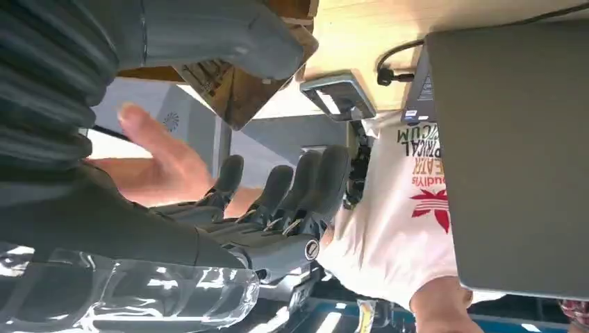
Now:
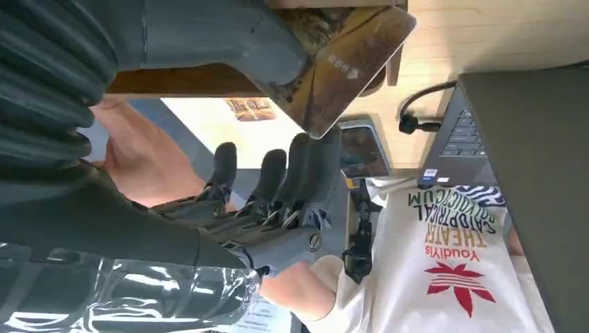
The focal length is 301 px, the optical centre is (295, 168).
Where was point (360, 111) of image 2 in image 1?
[341, 68]
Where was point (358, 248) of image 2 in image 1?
[356, 173]
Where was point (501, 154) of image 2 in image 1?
[446, 119]
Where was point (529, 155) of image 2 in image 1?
[468, 119]
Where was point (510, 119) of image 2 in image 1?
[460, 83]
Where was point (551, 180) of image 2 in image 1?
[480, 141]
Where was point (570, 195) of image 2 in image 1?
[490, 153]
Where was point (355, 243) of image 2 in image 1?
[355, 171]
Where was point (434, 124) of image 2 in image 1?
[409, 75]
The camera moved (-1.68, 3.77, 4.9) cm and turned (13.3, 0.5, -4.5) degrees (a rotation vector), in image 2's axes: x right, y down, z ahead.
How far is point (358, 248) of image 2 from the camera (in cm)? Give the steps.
Same point in image 1: (356, 173)
Lens distortion: small
Corrected for the turn = (356, 173) rotated by (-13.3, -0.5, 4.5) degrees = (352, 249)
Parallax in x = 352 - 358 = -6 px, too small to triangulate
Depth ≈ 183.0 cm
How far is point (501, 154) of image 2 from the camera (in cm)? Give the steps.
Same point in image 1: (446, 119)
Lens distortion: small
Corrected for the turn = (446, 119) rotated by (-13.3, -0.5, 4.5) degrees = (442, 201)
Parallax in x = 442 - 501 = -59 px
Pixels from centre = 442 - 295 = 147 px
Depth = (focal length * move right - pixels from centre * move ahead) / parallax = (301 * (-1.68) - 147 * 4.9) / (-59) = (-505.68 - 720.3) / (-59) = -1225.98 / (-59) = 20.8 cm
